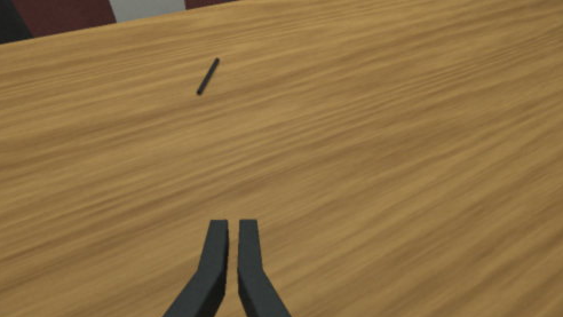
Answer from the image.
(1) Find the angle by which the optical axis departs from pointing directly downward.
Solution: 36 degrees
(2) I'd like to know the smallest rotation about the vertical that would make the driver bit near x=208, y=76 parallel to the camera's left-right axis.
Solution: 79 degrees
